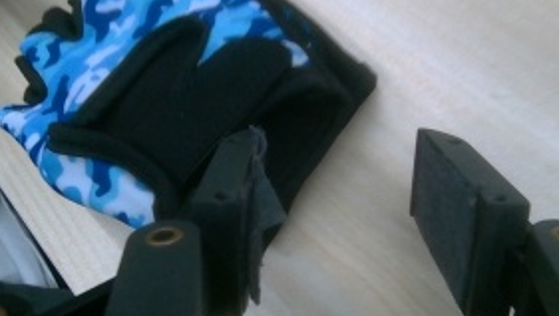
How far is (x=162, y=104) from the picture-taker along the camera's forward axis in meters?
0.14

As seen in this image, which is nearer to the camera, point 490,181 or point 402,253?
point 490,181

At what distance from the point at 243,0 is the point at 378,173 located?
0.234 ft

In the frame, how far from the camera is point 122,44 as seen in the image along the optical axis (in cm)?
14.8

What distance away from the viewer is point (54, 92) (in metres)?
0.15

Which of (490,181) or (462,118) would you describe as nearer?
(490,181)

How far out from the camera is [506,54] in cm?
13.1

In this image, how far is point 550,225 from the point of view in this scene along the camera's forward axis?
0.07 metres

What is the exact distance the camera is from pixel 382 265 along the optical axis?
131 millimetres

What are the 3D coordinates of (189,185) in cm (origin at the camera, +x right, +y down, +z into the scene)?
(-2.2, 0.7, 10.8)

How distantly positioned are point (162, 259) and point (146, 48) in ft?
0.31

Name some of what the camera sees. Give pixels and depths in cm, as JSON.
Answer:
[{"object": "glove", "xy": [146, 64], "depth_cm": 14.0}]

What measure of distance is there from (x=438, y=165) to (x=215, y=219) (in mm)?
46

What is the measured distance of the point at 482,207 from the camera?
0.07 metres

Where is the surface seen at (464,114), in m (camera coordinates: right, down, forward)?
(0.058, -0.014, 0.132)

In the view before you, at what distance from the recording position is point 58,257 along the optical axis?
164 mm

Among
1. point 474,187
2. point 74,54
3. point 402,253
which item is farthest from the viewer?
point 74,54
